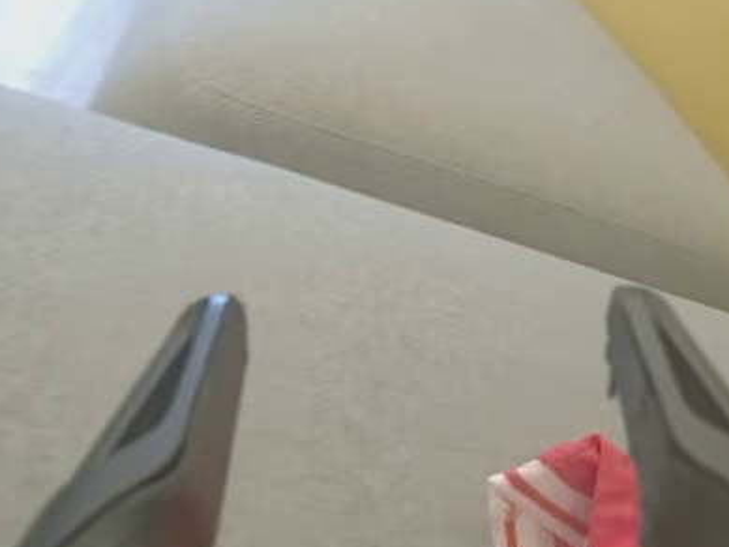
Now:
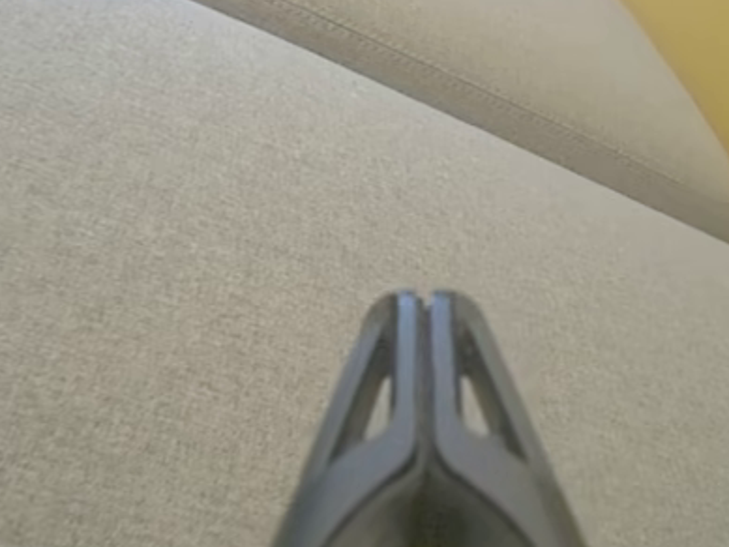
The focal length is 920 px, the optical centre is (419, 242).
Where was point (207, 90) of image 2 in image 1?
[196, 254]
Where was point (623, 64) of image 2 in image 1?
[640, 137]
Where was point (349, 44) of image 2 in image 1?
[355, 155]
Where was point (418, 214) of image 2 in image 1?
[428, 364]
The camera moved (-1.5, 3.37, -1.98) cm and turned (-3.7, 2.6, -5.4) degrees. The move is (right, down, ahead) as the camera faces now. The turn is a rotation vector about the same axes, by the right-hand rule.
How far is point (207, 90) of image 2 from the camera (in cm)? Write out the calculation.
Match in image 1: (196, 254)
Lens distortion: small
With the camera's turn undone = (196, 254) rotated by (3.7, -2.6, 5.4) degrees = (154, 171)
Shift in y = 171 - 90 = 81 px
Pixels from centre = 171 - 242 = -71 px
Depth = (focal length * move down - pixels from centre * move ahead) / shift = (920 * 3.37 - (-71) * (-1.98)) / 81 = (3100.4 - 140.58) / 81 = 2959.82 / 81 = 36.5 cm
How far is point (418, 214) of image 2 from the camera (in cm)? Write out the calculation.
Match in image 1: (428, 364)
Lens distortion: small
With the camera's turn undone = (428, 364) rotated by (3.7, -2.6, 5.4) degrees = (378, 302)
Shift in y = 302 - 214 = 88 px
Pixels from centre = 302 - 242 = 60 px
Depth = (focal length * move down - pixels from centre * move ahead) / shift = (920 * 3.37 - 60 * (-1.98)) / 88 = (3100.4 - (-118.8)) / 88 = 3219.2 / 88 = 36.6 cm
